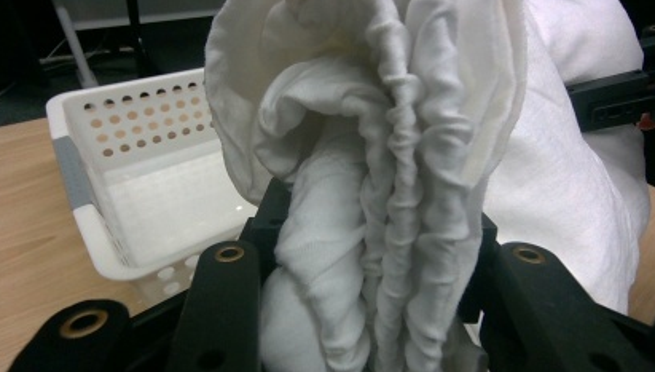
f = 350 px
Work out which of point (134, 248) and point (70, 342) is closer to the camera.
point (70, 342)
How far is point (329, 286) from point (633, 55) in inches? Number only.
7.3
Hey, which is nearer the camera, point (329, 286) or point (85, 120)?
point (329, 286)
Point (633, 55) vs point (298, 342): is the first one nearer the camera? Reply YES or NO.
NO
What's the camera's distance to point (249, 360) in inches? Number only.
1.9
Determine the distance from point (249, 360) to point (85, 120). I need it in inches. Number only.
13.0
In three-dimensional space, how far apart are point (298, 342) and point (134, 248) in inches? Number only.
10.1
